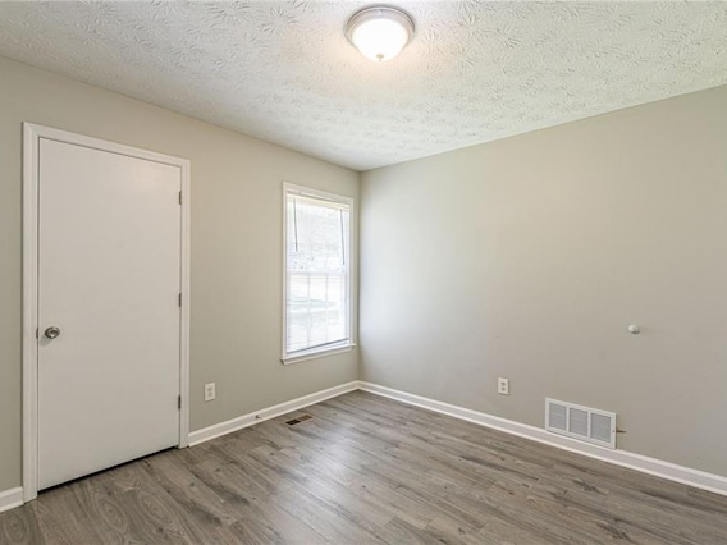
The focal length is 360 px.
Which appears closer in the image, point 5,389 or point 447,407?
point 5,389

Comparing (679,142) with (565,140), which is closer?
(679,142)

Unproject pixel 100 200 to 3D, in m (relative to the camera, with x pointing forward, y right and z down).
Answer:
(2.39, -1.68, -0.46)

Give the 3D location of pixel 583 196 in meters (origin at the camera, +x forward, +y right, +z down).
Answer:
(2.68, 1.65, -0.57)

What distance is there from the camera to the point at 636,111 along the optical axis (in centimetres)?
244

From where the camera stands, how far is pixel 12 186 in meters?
2.10

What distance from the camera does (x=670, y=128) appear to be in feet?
7.63

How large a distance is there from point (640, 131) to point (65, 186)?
3.72 meters

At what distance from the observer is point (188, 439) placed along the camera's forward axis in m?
2.79

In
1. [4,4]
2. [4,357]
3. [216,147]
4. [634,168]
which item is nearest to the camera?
[4,4]

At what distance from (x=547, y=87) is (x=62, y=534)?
3638 millimetres

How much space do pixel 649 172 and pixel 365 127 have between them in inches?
80.2

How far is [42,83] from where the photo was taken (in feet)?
7.18

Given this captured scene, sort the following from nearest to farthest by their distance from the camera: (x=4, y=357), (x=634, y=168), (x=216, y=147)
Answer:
(x=4, y=357), (x=634, y=168), (x=216, y=147)

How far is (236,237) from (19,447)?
183 cm

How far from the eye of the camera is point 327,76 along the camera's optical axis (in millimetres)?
2175

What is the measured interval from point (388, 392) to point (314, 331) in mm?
1032

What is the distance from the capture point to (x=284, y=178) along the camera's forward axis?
3.44 metres

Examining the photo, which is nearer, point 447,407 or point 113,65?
point 113,65

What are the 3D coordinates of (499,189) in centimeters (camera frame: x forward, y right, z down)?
(311, 118, -71)

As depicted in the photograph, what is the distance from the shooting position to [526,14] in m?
1.61

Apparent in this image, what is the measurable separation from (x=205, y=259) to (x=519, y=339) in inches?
103

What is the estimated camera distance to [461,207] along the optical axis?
11.0 ft
